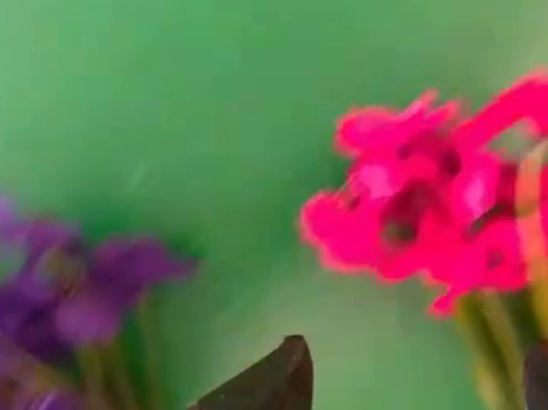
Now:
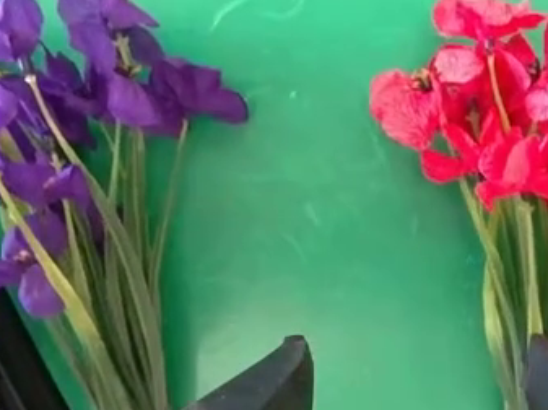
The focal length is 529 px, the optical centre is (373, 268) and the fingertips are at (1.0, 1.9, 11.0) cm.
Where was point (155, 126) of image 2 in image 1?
[109, 326]
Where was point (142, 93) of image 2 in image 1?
[87, 303]
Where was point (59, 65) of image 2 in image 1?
[6, 295]
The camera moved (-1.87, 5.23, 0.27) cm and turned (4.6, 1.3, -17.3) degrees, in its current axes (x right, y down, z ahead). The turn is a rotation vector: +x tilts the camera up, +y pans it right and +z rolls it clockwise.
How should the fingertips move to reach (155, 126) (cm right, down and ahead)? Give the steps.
Match in image 1: (109, 326)
Lens distortion: small
With the camera's turn undone = (109, 326) rotated by (-4.6, -1.3, 17.3) degrees = (81, 285)
Shift in y = 285 - 126 = 159 px
Pixels from centre = 285 - 268 = 17 px
Depth = (focal length * move down - pixels from centre * move ahead) / shift = (529 * 5.23 - 17 * 0.27) / 159 = (2766.67 - 4.59) / 159 = 2762.08 / 159 = 17.4 cm
Right of the camera = (x - centre x) * depth / focal length = (155 - 373) * 17.4 / 529 = -7.2 cm
Down from the camera = (y - centre y) * depth / focal length = (126 - 268) * 17.4 / 529 = -4.7 cm
From the fingertips = (right, down, depth) - fingertips = (-7.2, -4.7, 17.4) - (1.0, 1.9, 11.0) = (-8.2, -6.6, 6.4) cm
Between the fingers? no
